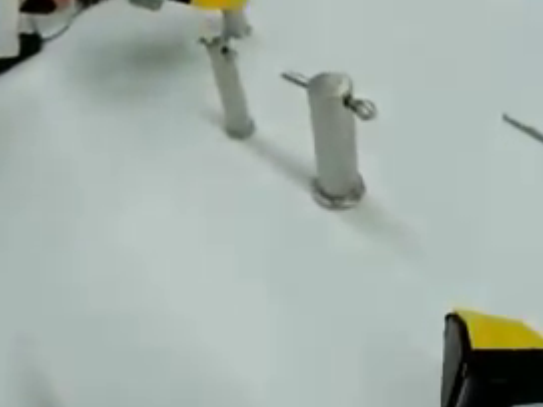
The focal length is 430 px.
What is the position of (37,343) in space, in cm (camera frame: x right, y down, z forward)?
(-10.7, 7.2, 17.4)

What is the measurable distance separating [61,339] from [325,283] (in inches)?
4.84

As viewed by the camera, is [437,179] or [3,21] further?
[3,21]

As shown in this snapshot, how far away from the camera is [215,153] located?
25.3cm

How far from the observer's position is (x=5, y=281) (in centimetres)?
20.2

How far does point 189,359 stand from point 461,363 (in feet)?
0.365

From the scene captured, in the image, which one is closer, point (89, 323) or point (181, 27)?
point (89, 323)

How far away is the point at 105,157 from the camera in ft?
0.881

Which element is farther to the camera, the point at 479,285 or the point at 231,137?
the point at 231,137

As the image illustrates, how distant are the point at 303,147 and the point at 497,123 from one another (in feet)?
0.399

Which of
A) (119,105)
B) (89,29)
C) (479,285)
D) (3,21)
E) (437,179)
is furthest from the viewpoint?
(89,29)

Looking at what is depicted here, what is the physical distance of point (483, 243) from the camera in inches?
7.05

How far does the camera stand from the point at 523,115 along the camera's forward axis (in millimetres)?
229

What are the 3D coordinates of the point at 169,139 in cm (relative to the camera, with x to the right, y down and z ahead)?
(-6.7, -4.2, 27.1)

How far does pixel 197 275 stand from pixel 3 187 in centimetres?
17.6

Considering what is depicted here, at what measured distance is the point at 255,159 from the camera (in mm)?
244

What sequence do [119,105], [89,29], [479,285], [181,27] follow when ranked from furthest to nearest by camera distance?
[89,29] → [181,27] → [119,105] → [479,285]

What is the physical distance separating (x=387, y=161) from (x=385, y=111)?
46 mm

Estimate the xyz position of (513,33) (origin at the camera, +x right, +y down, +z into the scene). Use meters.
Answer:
(0.210, -0.128, 0.294)

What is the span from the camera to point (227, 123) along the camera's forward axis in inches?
10.14

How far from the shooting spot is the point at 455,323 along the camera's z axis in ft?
0.345

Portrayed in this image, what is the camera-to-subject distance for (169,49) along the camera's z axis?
372 millimetres

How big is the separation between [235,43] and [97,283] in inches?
9.71
